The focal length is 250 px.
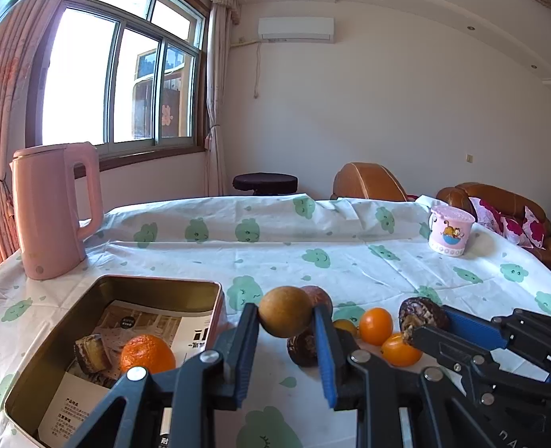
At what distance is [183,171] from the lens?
196.3 cm

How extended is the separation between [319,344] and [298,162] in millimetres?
2524

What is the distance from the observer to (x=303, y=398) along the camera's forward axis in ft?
0.49

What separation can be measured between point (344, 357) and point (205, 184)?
8.071 ft

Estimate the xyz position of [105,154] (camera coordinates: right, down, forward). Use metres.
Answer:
(-0.996, -0.434, 1.139)

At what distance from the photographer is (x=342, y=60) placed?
208.3 centimetres

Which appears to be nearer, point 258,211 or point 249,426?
point 249,426

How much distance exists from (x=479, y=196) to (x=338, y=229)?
256.2cm

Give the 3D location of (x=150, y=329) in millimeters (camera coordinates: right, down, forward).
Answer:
(-130, 104, 209)

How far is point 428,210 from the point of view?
51.9 centimetres

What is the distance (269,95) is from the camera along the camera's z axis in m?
2.33

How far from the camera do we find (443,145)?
2.13 meters

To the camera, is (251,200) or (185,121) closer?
(251,200)

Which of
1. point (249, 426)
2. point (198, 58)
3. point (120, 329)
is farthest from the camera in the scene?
point (198, 58)

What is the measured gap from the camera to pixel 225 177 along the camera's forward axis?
2.44 meters

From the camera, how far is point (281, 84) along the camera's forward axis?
2.28 m

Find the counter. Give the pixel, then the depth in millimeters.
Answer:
(332, 263), 362 millimeters

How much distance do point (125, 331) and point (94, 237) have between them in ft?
0.93
